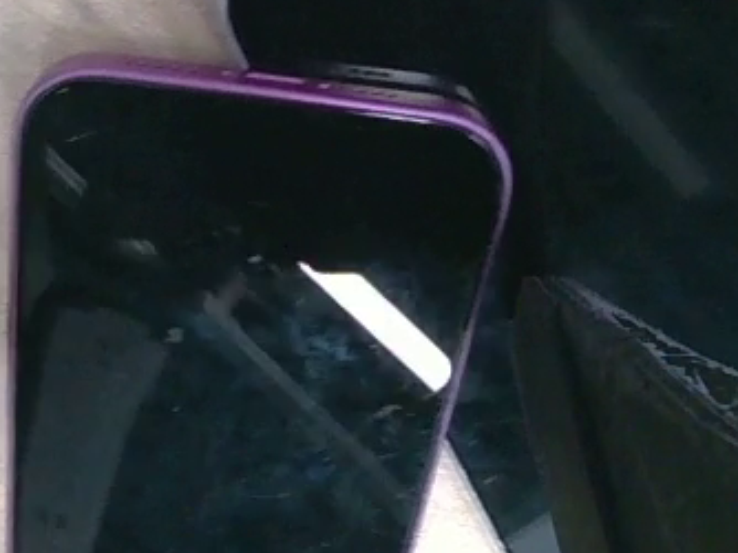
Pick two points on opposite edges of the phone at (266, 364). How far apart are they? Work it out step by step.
True size ≈ 7.0 cm
Endpoints: (13, 358), (457, 369)
Size in pixels = sqrt((457 - 13)^2 + (369 - 358)^2) = 444 px
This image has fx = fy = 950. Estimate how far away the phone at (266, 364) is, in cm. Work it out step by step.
Depth = focal length * true size / size in pixels = 950 * 7.0 / 444 = 15.0 cm
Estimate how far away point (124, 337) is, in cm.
14.7
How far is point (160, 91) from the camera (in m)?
0.130
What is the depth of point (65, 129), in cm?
13.2
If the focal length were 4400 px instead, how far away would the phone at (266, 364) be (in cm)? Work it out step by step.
Depth = focal length * true size / size in pixels = 4400 * 7.0 / 444 = 69.4 cm
